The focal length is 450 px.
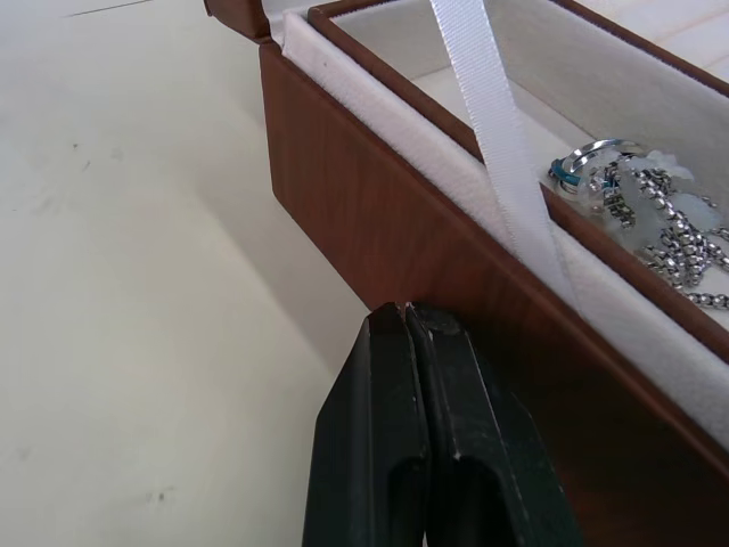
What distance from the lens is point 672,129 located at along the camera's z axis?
137 millimetres

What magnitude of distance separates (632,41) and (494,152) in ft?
0.34

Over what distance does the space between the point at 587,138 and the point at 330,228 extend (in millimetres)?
104

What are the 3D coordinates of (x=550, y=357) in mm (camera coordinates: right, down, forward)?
(31, 14, 74)

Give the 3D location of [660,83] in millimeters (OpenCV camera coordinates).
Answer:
(89, -57, 134)

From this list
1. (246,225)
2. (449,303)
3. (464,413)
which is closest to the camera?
(464,413)

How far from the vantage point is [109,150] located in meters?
0.15

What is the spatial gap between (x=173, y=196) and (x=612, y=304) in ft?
0.41

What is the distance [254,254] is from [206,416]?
0.154ft

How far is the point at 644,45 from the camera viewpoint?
0.14 meters

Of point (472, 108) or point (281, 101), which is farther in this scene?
point (281, 101)

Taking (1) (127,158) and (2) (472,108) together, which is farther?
(1) (127,158)

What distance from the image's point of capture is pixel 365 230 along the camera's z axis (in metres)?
0.10

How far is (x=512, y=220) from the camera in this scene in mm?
73

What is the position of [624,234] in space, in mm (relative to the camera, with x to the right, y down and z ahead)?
(72, -11, 124)

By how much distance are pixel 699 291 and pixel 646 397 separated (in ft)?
0.25

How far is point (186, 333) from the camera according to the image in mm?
115

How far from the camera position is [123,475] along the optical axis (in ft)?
0.31

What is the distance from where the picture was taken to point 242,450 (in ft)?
0.33

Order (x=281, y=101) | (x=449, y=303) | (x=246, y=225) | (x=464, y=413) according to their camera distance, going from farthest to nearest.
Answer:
(x=246, y=225), (x=281, y=101), (x=449, y=303), (x=464, y=413)

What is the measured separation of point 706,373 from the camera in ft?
0.20

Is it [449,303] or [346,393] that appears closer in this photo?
[346,393]
